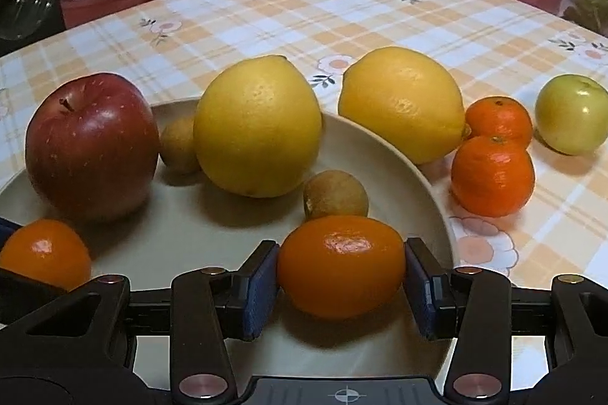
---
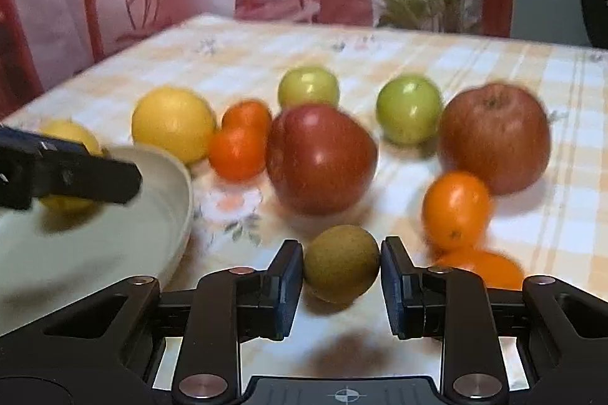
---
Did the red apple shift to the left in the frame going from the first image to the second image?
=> no
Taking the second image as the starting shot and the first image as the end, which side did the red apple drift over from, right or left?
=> right
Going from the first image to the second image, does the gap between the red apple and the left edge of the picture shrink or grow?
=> grow
